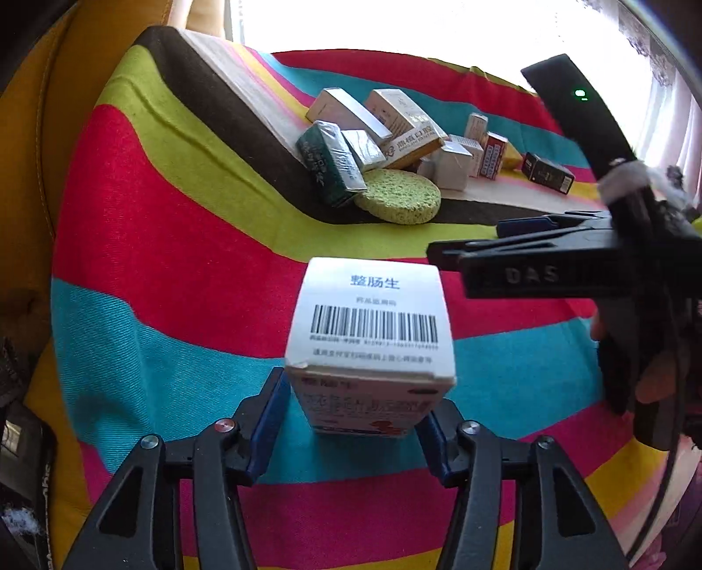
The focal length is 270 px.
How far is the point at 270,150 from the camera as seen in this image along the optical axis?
0.161 metres

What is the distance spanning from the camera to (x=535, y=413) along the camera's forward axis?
0.372ft

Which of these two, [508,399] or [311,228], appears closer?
[508,399]

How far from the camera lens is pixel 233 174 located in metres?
0.132

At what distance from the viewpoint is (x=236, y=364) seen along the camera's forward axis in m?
0.120

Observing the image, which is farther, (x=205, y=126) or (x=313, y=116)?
(x=313, y=116)

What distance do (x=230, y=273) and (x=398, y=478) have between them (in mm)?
127

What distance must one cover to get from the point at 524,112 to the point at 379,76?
0.261m

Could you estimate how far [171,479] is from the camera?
0.200 feet

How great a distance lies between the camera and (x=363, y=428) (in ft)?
0.327

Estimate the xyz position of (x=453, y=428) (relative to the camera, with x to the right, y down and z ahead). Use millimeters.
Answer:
(36, 43, 80)

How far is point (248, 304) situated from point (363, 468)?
98mm

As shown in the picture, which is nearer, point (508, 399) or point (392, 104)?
point (508, 399)

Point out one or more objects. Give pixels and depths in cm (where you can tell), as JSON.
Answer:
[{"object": "white medicine box", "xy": [368, 316], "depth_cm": 6.9}, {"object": "yellow armchair", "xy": [26, 131]}]

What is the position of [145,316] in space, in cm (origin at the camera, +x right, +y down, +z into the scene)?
(-8.2, 0.6, 8.8)

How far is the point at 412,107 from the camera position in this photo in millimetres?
254

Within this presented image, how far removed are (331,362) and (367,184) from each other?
19.1 cm

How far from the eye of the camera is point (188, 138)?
101mm
